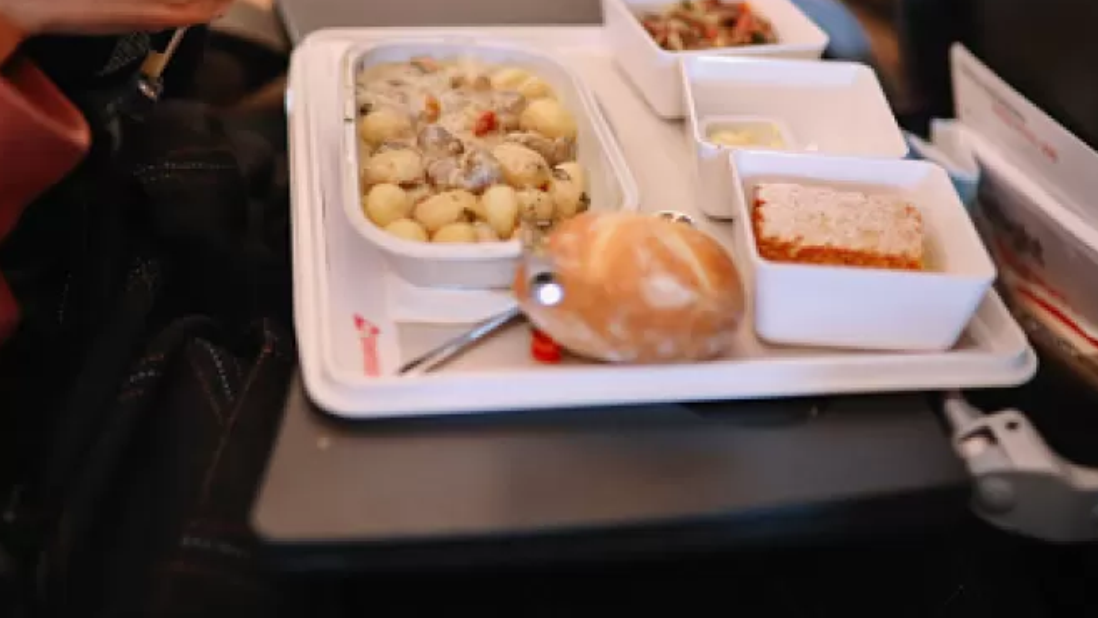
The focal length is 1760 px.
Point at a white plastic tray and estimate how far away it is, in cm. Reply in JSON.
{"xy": [503, 364], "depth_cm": 70.1}
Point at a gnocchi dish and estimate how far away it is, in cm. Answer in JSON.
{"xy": [464, 152], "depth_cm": 81.9}
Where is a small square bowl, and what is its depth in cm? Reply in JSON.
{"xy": [863, 286], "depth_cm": 70.5}
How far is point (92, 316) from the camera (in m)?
0.759
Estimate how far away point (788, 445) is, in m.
0.681
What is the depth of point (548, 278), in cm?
69.2
